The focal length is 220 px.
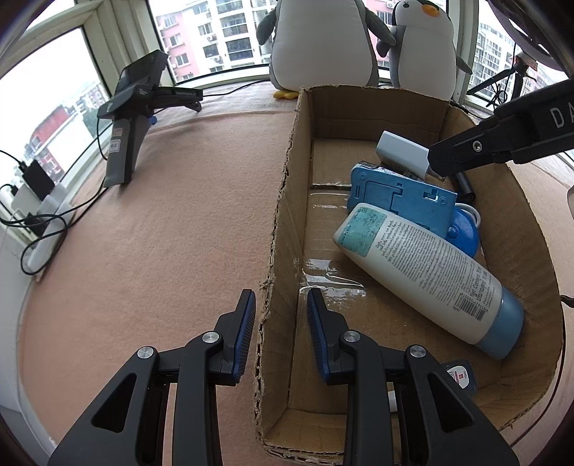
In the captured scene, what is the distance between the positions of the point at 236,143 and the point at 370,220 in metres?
0.184

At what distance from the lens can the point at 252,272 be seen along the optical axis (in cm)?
14.8

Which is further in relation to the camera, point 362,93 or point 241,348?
point 362,93

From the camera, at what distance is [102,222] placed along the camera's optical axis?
0.203m

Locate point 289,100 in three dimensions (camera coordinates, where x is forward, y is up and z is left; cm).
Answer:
(29.6, 21.2, -1.3)

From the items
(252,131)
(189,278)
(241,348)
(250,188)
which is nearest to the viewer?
(241,348)

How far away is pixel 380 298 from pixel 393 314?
0.014 m

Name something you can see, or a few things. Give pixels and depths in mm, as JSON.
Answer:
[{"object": "white charger", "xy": [401, 151], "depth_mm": 142}, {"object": "white lotion bottle", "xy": [423, 276], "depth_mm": 96}, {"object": "blue phone stand", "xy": [401, 200], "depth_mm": 126}, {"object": "open cardboard box", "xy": [373, 107], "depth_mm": 178}]

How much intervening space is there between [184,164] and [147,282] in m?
0.144

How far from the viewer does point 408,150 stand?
0.139 metres

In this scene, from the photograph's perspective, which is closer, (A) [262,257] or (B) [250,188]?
(A) [262,257]

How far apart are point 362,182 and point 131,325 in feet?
0.677

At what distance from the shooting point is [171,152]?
25.4 cm

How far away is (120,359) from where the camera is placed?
0.117 m

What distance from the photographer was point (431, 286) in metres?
0.093

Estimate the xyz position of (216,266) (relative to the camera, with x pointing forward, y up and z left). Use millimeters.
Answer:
(154, -23, 47)

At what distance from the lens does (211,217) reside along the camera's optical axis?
0.588 feet

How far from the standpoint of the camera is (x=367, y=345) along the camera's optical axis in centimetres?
7.0
